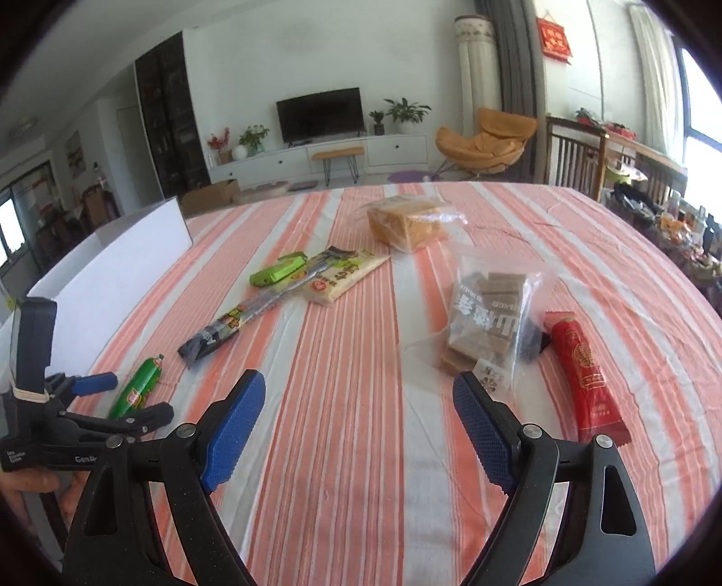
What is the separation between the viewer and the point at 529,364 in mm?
178

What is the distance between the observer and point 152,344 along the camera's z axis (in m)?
0.246

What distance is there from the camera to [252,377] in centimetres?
10.4

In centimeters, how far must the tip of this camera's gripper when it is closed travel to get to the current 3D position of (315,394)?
7.4

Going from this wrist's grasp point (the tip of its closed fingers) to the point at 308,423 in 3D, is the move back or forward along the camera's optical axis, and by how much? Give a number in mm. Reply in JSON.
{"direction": "forward", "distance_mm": 40}

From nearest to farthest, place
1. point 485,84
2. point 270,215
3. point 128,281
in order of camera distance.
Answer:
point 128,281 → point 270,215 → point 485,84

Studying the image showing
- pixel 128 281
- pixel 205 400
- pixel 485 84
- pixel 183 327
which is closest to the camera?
pixel 205 400

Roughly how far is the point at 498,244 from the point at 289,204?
404 mm

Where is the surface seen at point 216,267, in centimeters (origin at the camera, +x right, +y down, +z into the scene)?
(-20.2, -4.6, 36.3)

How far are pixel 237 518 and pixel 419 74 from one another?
10.251 ft

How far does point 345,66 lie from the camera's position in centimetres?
204.6

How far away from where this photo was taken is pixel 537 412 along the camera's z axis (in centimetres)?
14.7

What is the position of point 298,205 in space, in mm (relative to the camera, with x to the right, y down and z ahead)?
(-117, -185, 522)

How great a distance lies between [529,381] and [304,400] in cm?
16.3

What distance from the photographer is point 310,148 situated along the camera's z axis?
2.434 m

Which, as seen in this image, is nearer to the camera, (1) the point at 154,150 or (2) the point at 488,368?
(2) the point at 488,368

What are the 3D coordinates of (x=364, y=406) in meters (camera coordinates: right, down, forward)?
(0.005, 0.072, 0.175)

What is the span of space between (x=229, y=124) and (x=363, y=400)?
10.788 ft

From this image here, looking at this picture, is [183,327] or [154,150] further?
[154,150]

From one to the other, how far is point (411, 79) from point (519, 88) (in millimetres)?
1072

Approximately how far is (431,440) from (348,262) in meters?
0.196

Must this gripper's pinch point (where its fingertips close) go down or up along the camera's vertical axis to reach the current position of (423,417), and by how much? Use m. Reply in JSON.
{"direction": "down", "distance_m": 0.039}

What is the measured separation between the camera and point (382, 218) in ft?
0.989

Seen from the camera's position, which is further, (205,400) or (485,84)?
(485,84)

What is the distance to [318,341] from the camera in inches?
9.03

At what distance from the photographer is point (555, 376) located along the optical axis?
0.164 metres

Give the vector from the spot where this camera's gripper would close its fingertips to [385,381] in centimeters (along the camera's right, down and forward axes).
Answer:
(1.9, 2.2, 6.0)
